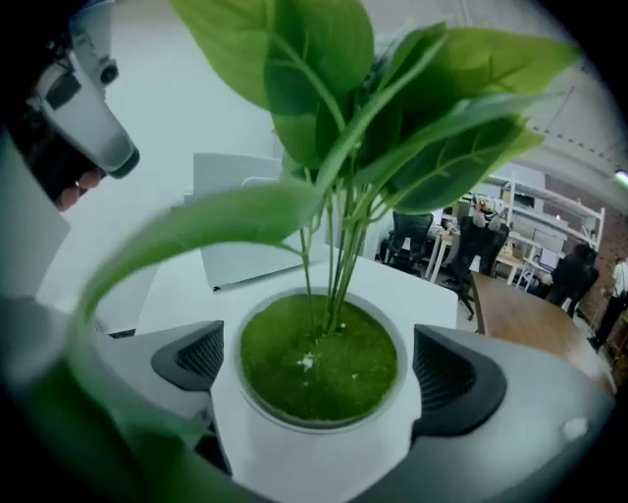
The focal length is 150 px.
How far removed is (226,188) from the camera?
0.727ft

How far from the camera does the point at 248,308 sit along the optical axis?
23.7 cm

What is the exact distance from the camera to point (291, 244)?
0.346 m
